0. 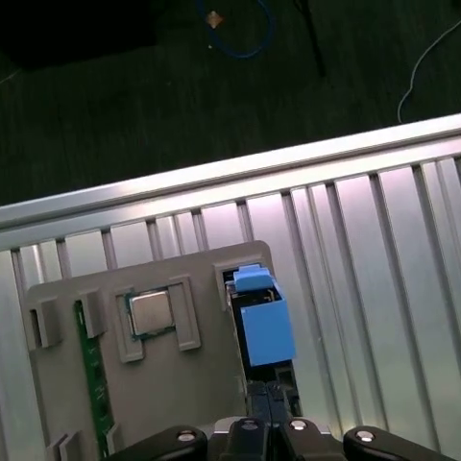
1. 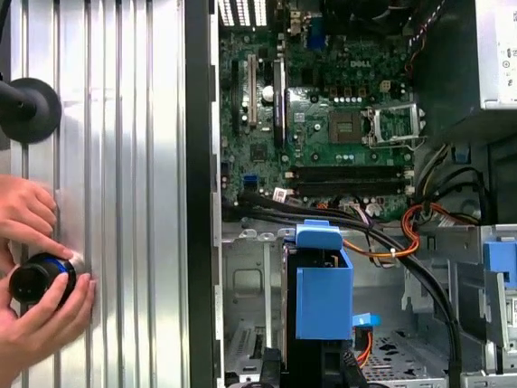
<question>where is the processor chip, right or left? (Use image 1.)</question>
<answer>right</answer>
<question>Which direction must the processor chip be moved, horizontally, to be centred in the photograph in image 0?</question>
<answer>right</answer>
